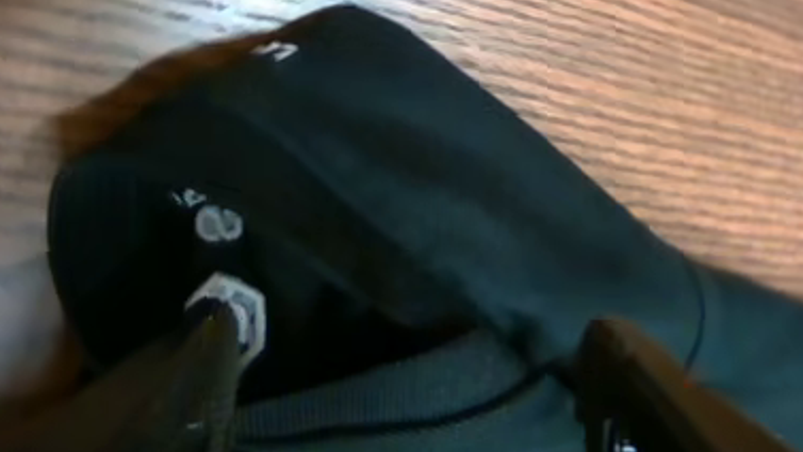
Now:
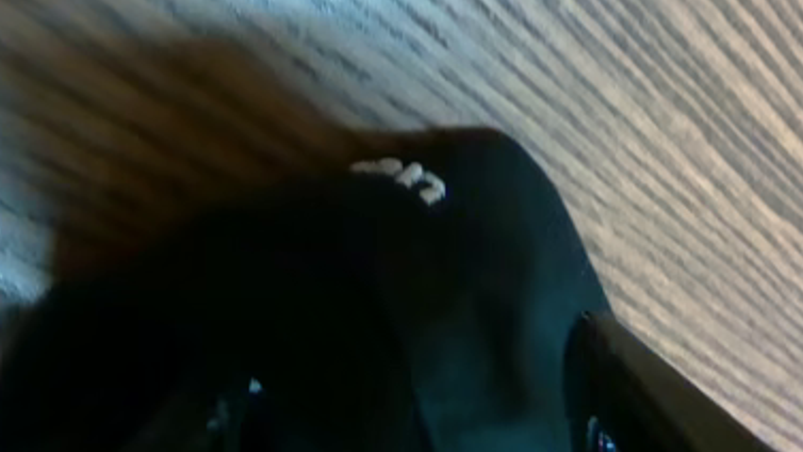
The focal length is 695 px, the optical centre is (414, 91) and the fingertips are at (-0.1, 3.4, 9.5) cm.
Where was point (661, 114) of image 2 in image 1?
out of view
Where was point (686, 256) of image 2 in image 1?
[556, 45]
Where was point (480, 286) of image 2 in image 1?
[335, 100]
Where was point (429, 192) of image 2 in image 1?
[281, 53]
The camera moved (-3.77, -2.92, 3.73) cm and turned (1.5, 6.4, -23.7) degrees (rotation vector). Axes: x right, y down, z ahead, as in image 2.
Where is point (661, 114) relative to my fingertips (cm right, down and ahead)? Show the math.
In image 1: out of view, so can't triangulate
Depth by eye ≈ 12.4 cm
Right of the camera = (x - centre x) · depth / focal length = (661 - 414) · 12.4 / 695 = 4.4 cm
Down from the camera = (y - centre y) · depth / focal length = (114 - 91) · 12.4 / 695 = 0.4 cm
From the fingertips = (right, down, depth) - fingertips = (4.4, 0.4, 12.4) - (-0.1, 3.4, 9.5) = (4.5, -3.0, 2.9) cm
Between the fingers? no
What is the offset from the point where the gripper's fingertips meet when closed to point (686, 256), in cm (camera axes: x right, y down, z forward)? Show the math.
In image 1: (556, 45)
Lens distortion: small
Corrected for the turn = (556, 45) rotated by (-1.5, -6.4, 23.7) degrees = (481, 108)
Parallax in x = 481 - 686 = -205 px
Pixels from centre = 481 - 414 = 67 px
Depth = (focal length · move right - pixels from centre · move ahead) / parallax = (695 · (-3.77) - 67 · 3.73) / (-205) = (-2620.15 - 249.91) / (-205) = -2870.06 / (-205) = 14.0 cm
Right of the camera = (x - centre x) · depth / focal length = (686 - 414) · 14.0 / 695 = 5.5 cm
Down from the camera = (y - centre y) · depth / focal length = (256 - 91) · 14.0 / 695 = 3.3 cm
From the fingertips = (right, down, depth) - fingertips = (5.5, 3.3, 14.0) - (-0.1, 3.4, 9.5) = (5.6, -0.1, 4.5) cm
Between the fingers? no
